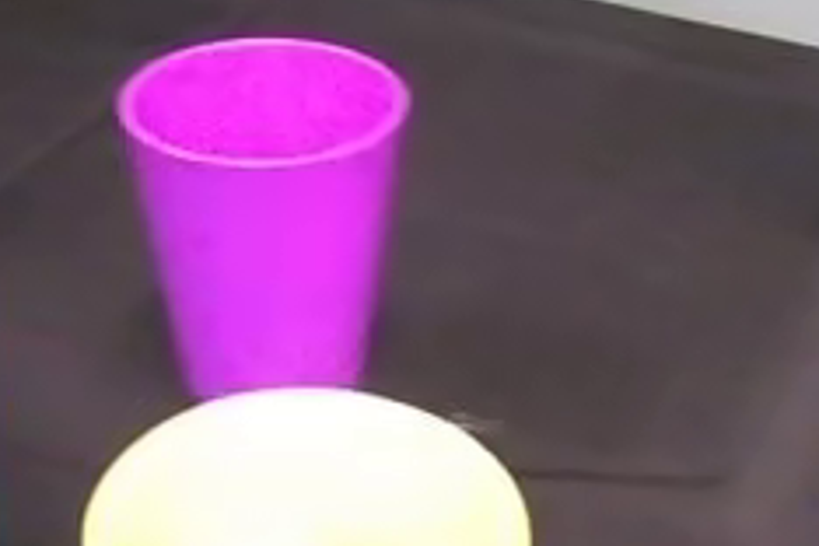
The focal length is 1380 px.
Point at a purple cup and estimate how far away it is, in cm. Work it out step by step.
Pixel: (271, 127)
Edges: (149, 224), (390, 206)
Span in the image = sqrt((390 - 149)**2 + (224 - 206)**2) = 242 px
Actual span ~ 5.5 cm
Depth = focal length * actual span / span in the image = 1380 * 5.5 / 242 = 31.4 cm
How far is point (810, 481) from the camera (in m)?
0.337
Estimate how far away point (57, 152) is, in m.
0.460
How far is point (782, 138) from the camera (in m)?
0.470
